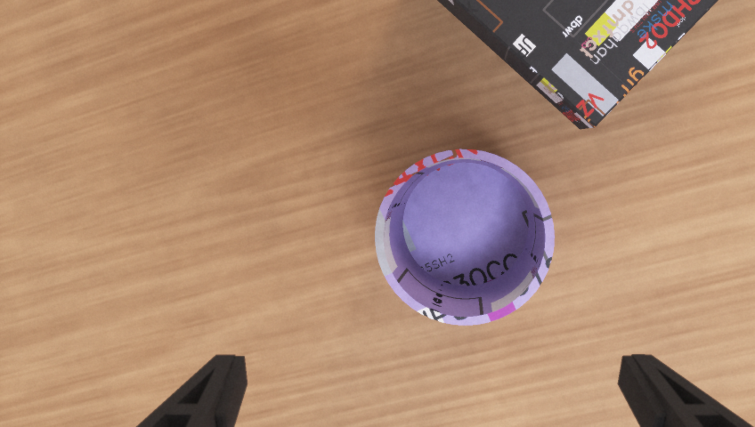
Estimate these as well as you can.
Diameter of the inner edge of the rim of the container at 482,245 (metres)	0.057
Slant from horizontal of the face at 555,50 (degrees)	0
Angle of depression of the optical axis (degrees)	79
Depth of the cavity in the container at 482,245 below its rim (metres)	0.038
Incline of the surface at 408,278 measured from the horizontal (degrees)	86
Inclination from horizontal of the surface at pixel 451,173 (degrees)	0
